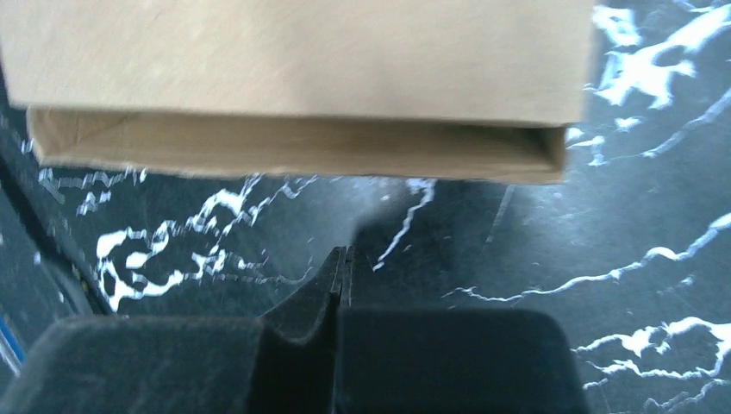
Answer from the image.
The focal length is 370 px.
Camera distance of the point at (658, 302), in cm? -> 13.7cm or so.
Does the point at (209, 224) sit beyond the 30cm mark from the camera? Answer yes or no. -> no
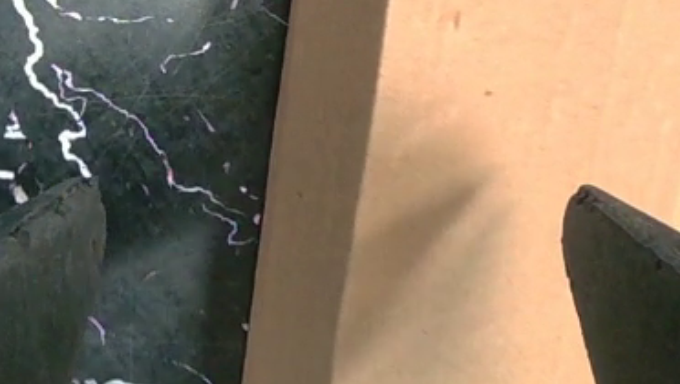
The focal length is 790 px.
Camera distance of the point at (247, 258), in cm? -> 20.6cm or so.
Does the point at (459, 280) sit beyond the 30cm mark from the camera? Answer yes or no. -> no
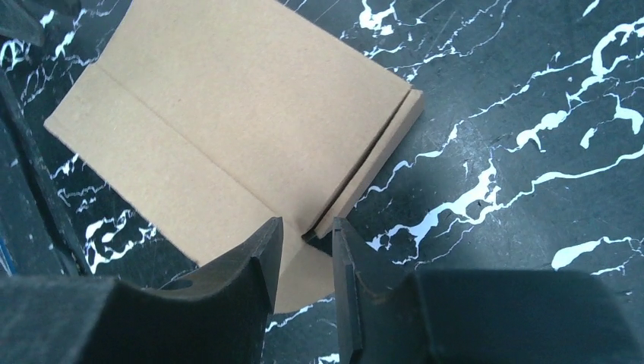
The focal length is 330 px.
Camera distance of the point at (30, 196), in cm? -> 32.5cm or so.
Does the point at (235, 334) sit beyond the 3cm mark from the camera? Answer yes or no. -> yes
